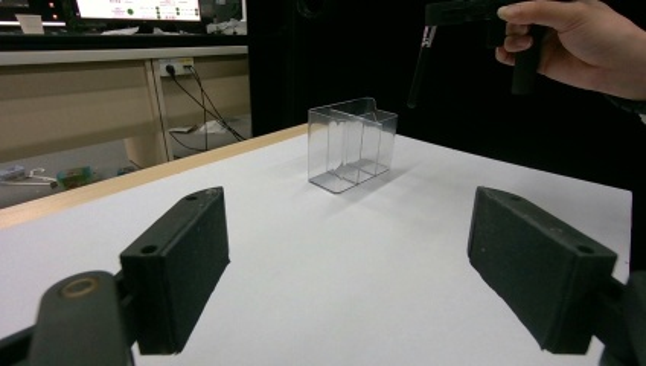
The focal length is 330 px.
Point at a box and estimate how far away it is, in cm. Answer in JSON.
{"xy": [351, 142], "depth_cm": 42.1}
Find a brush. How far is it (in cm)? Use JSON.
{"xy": [418, 72], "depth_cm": 41.5}
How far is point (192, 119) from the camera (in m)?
1.712
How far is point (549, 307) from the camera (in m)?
0.073
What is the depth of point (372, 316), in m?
0.259
